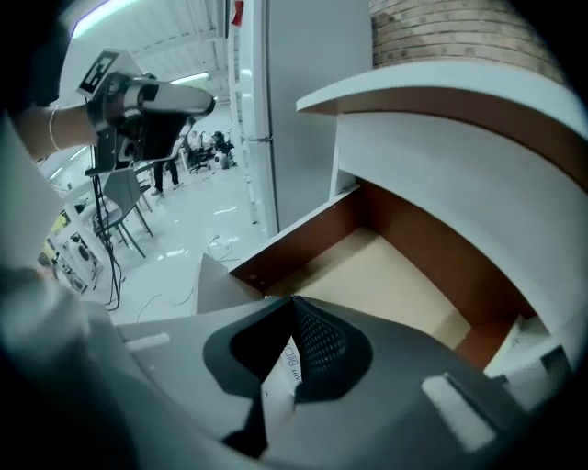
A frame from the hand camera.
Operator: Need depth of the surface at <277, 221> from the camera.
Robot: The depth is 69.6 centimetres.
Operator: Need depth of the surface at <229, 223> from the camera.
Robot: The depth is 131.9 centimetres.
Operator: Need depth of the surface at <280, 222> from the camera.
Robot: The depth is 70.8 centimetres.
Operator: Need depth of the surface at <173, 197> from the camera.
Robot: The depth is 204.1 centimetres.
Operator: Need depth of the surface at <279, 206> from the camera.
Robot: The depth is 64.6 centimetres.
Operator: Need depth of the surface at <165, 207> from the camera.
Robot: The depth is 173.6 centimetres.
